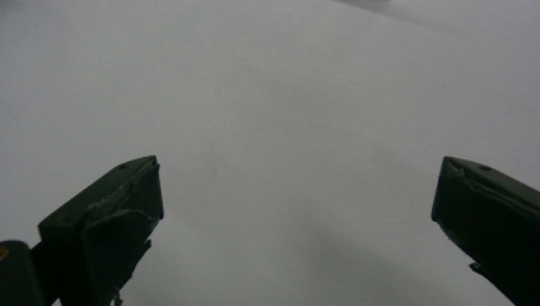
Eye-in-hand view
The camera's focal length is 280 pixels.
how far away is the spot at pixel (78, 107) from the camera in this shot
roughly 19.9 centimetres
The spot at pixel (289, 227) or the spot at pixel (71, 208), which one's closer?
the spot at pixel (71, 208)
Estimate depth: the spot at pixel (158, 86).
roughly 20.4 centimetres
